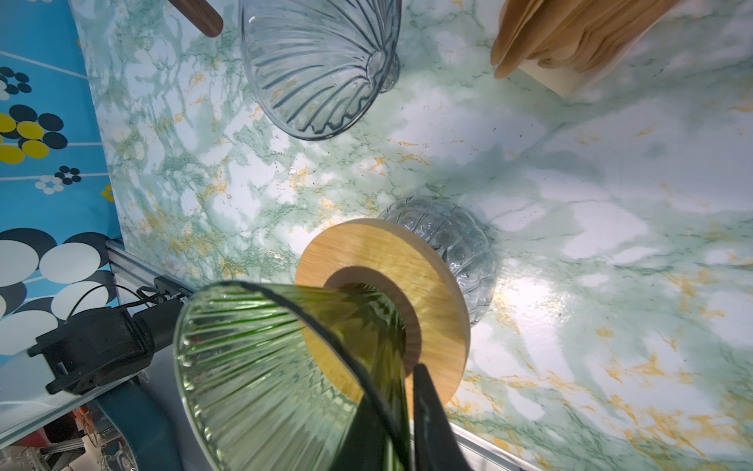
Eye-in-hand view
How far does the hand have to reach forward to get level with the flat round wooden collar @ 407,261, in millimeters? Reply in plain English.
The forward distance from the fingertips along the gripper's pointing direction to the flat round wooden collar @ 407,261 is 34 millimeters.

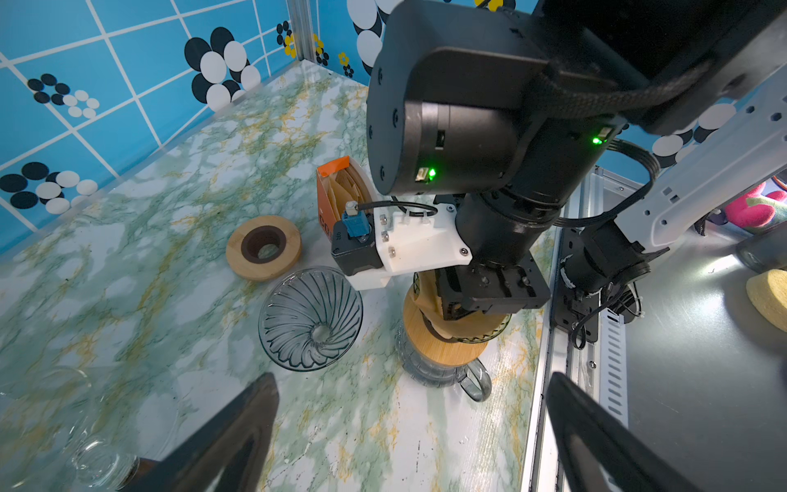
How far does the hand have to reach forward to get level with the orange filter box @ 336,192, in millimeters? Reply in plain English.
The forward distance from the fingertips along the gripper's pointing direction to the orange filter box @ 336,192 is 298 millimeters.

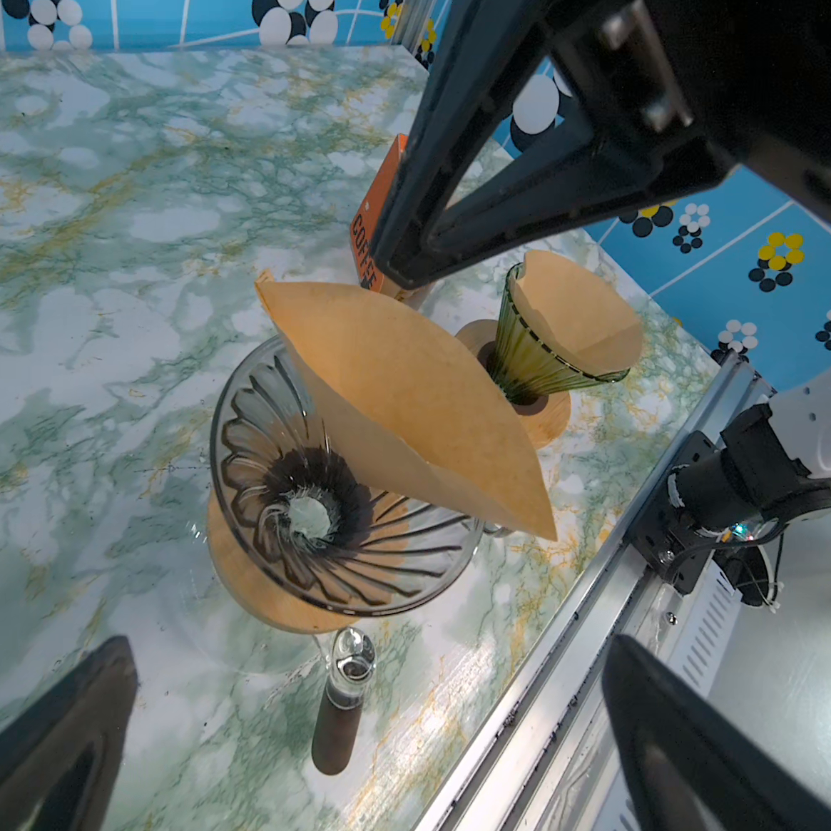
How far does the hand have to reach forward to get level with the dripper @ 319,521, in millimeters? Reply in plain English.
The forward distance from the fingertips along the gripper's pointing direction to the dripper @ 319,521 is 126 millimeters.

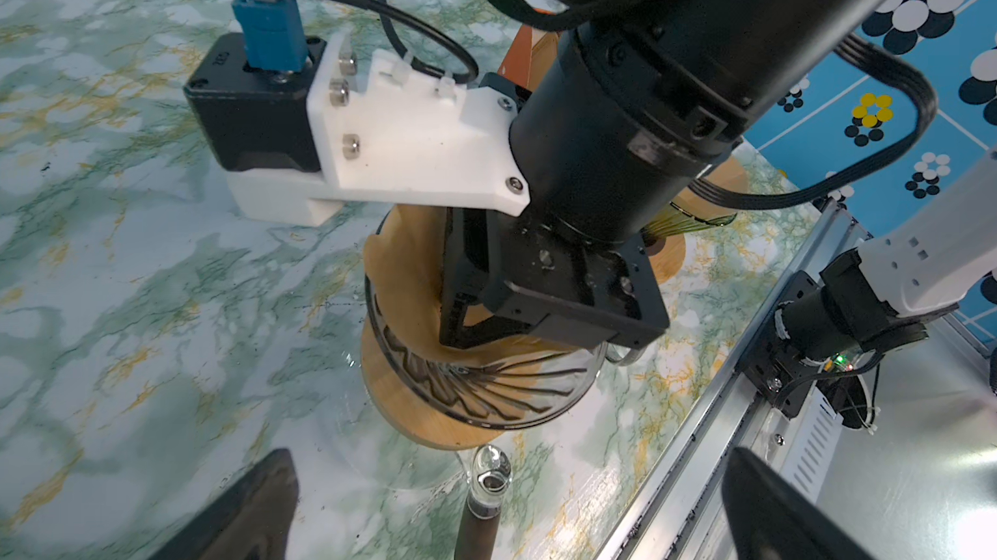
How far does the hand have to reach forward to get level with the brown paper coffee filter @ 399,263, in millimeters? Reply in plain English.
The forward distance from the fingertips along the gripper's pointing direction to the brown paper coffee filter @ 399,263 is 86 millimeters.

